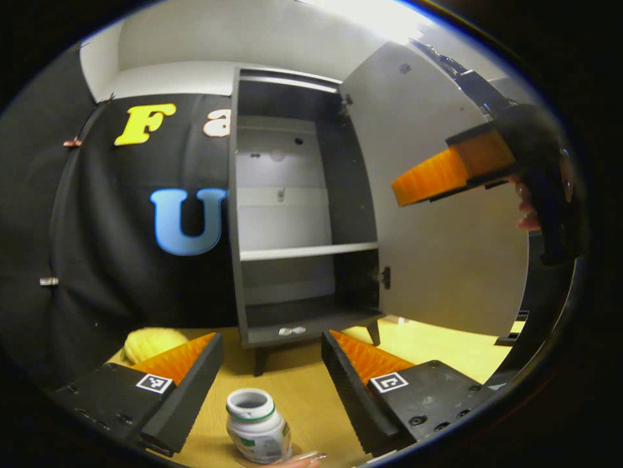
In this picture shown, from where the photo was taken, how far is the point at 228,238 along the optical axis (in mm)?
795

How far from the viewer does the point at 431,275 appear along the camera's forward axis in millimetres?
370

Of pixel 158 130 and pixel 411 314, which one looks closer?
pixel 411 314

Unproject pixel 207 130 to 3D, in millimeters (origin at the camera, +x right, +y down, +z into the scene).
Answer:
(-490, -603, 830)

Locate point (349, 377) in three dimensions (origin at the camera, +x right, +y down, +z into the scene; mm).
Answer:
(24, 82, 82)

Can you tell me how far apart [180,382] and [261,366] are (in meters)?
0.454

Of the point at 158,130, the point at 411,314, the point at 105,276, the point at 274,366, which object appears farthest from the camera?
the point at 158,130

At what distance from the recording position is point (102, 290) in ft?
1.618

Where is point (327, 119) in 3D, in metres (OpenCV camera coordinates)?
(0.086, -0.510, 0.715)

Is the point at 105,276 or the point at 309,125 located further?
the point at 309,125

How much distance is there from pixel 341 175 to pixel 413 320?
54.8 centimetres

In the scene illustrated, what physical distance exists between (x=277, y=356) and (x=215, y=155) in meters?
0.960

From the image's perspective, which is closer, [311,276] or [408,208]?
[408,208]

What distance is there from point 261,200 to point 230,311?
0.529 meters

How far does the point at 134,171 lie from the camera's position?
61.9cm

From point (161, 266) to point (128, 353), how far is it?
0.445 metres

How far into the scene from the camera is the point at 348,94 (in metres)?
0.535

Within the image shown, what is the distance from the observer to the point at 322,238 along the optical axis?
77.3 cm

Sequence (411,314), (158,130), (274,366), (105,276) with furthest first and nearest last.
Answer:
(158,130), (105,276), (274,366), (411,314)

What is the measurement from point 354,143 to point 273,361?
764 millimetres

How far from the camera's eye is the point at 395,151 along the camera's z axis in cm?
43.1

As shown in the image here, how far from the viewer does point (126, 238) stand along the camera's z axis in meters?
0.582

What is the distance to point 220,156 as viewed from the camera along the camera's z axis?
0.840 m
